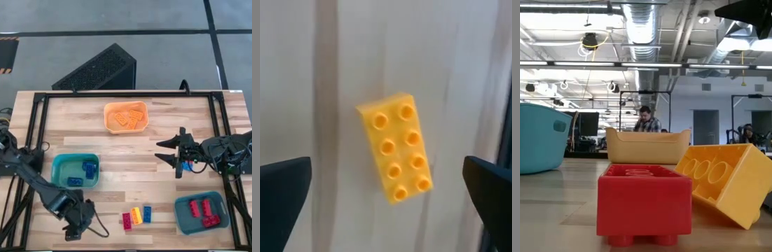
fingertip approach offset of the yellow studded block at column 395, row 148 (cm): 2
